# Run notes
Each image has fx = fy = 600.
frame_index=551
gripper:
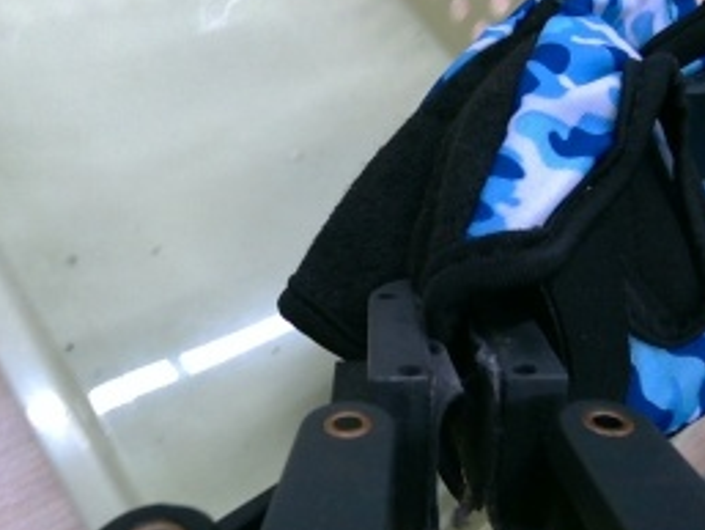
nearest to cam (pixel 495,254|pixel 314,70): pixel 495,254
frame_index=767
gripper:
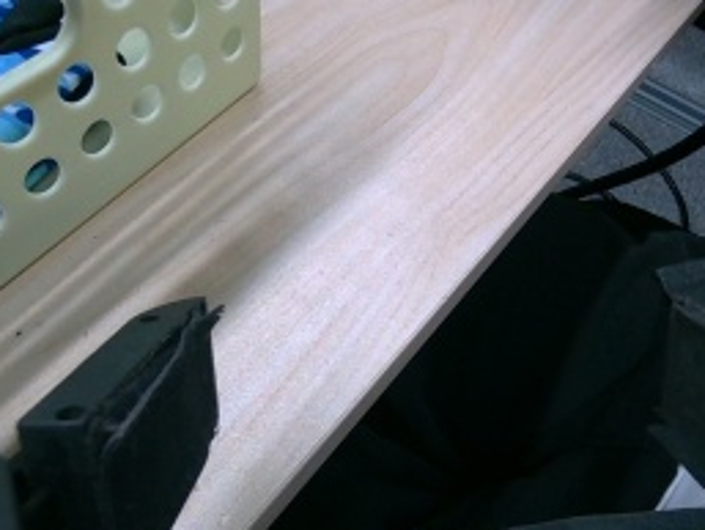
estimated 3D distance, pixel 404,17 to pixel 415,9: 0.7 cm
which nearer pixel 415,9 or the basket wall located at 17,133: the basket wall located at 17,133
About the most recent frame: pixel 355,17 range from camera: 20.8 cm
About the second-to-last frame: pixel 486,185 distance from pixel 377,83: 17.1 cm
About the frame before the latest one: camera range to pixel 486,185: 9.0 cm
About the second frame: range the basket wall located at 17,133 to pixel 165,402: 7.8 cm
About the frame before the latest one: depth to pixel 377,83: 24.8 cm
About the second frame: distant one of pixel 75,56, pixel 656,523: pixel 656,523
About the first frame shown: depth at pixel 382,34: 26.6 cm
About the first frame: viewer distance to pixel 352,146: 22.7 cm
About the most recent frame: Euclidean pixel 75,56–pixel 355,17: 11.2 cm
